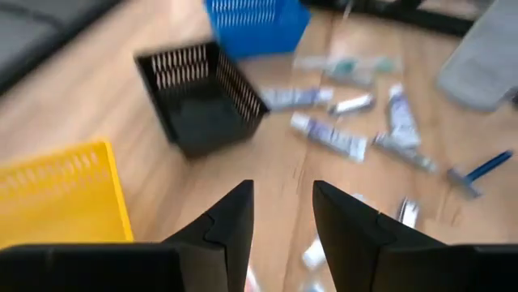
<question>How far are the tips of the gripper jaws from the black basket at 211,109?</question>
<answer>262 mm.</answer>
